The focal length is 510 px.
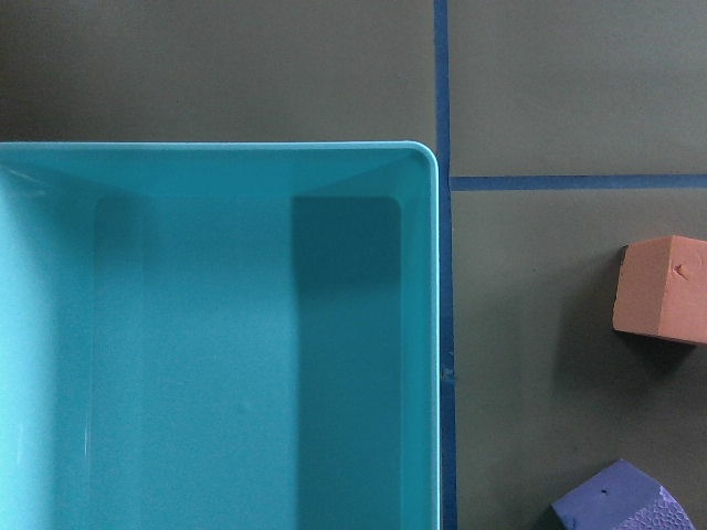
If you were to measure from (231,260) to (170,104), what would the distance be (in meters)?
0.122

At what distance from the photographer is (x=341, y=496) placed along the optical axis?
0.360m

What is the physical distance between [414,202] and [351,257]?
0.067 m

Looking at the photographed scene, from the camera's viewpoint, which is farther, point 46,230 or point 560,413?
point 560,413

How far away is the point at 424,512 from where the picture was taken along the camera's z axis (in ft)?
0.918

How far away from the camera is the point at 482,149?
1.215ft

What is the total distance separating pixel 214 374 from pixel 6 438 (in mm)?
126

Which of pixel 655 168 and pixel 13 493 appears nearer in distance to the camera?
pixel 13 493

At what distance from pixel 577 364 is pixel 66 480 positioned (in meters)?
0.361

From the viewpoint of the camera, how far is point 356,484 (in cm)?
36.0

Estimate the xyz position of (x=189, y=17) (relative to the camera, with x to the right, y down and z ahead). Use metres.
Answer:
(-0.121, -0.184, 0.376)

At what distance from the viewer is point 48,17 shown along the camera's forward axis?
1.237 feet

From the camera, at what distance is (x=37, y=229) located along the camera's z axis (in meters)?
0.318

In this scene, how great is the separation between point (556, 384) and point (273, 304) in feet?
0.683

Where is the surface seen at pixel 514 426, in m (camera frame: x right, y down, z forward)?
(0.113, 0.112, 0.362)

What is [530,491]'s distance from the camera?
36.0 centimetres

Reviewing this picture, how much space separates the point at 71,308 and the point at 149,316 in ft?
0.164

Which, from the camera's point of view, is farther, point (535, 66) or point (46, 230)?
point (535, 66)

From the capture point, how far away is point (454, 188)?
370 millimetres

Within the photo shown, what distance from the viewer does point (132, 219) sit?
1.207 feet

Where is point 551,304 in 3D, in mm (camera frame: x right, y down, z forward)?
(141, 26, 365)
